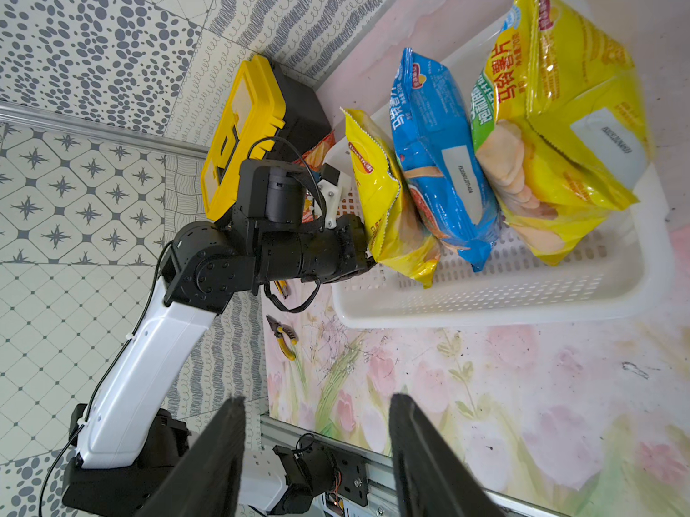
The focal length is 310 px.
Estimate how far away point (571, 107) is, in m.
0.21
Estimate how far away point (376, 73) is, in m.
0.57
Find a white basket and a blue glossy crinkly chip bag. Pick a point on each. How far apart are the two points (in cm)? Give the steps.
White basket: at (625, 286), depth ≈ 22.3 cm
Blue glossy crinkly chip bag: at (452, 195), depth ≈ 23.0 cm
Gap in the image plane ≈ 13.8 cm
Depth gap = 23.0 - 22.3 = 0.7 cm
Distance = √(gap in the image plane² + depth gap²) = √(13.8² + 0.7²) = 13.8 cm
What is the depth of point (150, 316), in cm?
30.1
